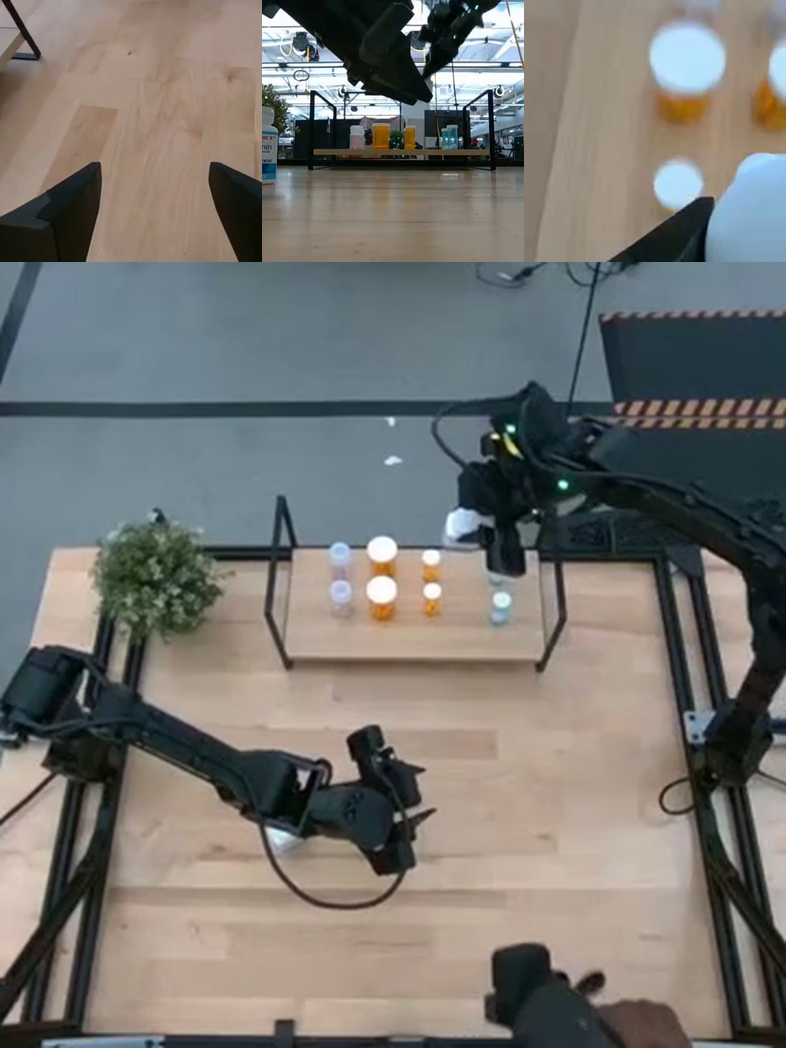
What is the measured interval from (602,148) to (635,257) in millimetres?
236

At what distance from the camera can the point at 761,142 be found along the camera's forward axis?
30.8 cm

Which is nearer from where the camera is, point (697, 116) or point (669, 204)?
point (669, 204)

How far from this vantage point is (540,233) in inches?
11.47

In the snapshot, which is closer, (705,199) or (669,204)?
(705,199)

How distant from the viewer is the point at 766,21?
32.2cm

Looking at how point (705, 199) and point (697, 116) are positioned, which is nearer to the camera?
point (705, 199)

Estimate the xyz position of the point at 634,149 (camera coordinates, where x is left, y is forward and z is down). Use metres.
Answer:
(0.013, 0.307, 0.013)

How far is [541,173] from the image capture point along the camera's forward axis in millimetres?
349

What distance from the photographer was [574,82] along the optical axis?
322 millimetres

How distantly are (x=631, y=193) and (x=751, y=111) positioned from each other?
105 millimetres

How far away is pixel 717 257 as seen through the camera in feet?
0.268

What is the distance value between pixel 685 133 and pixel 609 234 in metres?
0.086

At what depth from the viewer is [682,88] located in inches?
9.79

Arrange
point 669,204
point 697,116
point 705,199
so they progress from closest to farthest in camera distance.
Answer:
point 705,199
point 669,204
point 697,116

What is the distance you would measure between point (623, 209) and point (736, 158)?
0.086 metres

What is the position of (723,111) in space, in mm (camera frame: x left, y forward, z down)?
(-52, 315, -15)

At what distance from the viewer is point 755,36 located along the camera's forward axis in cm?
33.3

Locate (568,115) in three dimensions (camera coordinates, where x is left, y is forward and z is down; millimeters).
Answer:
(57, 315, -11)

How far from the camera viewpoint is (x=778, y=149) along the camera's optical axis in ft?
1.005

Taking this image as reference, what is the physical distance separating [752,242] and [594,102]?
249 millimetres

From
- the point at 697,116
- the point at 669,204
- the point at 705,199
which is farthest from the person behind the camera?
the point at 697,116
